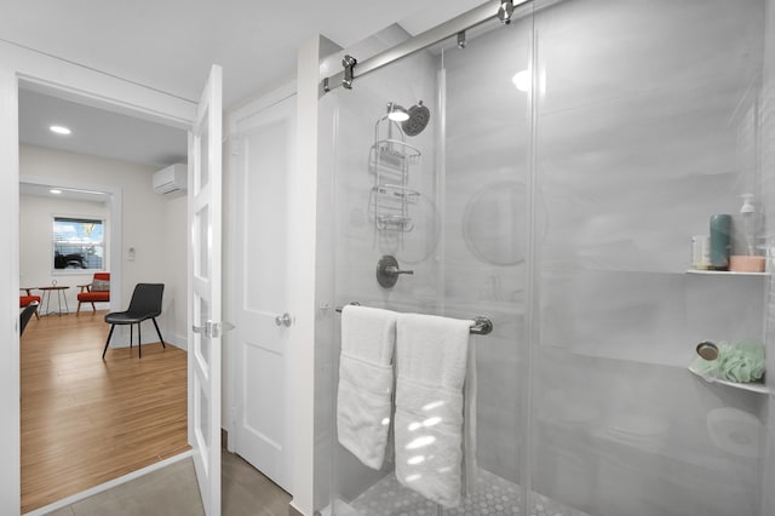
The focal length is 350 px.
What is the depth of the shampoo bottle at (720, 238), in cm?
102.1
